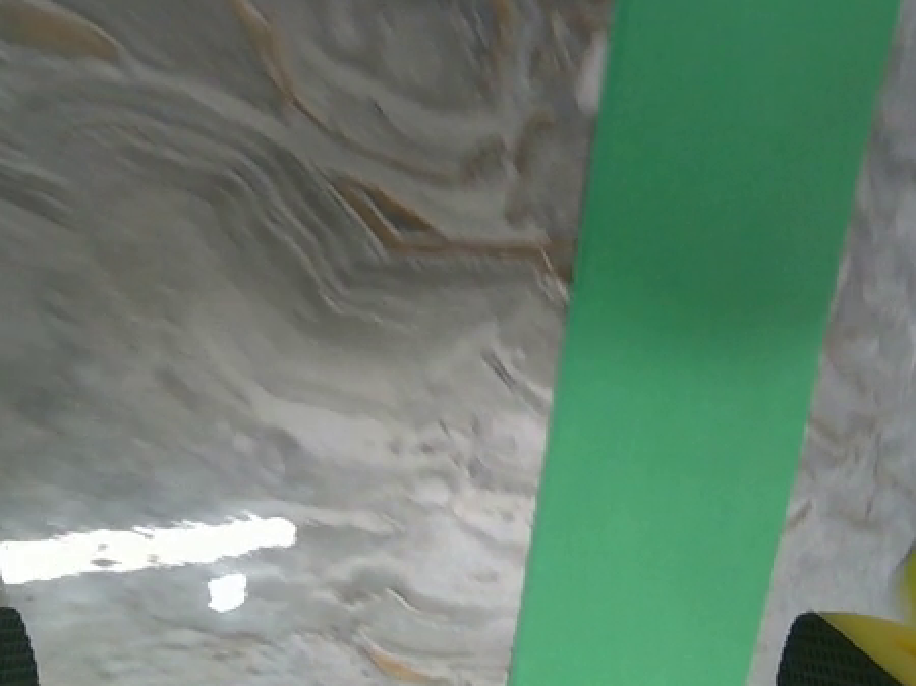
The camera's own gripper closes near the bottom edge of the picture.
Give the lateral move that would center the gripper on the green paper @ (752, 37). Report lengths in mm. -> right by 68 mm
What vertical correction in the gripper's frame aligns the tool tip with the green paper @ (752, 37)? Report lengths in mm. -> up by 61 mm
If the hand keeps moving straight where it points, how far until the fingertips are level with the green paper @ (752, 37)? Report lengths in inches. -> 3.9 in
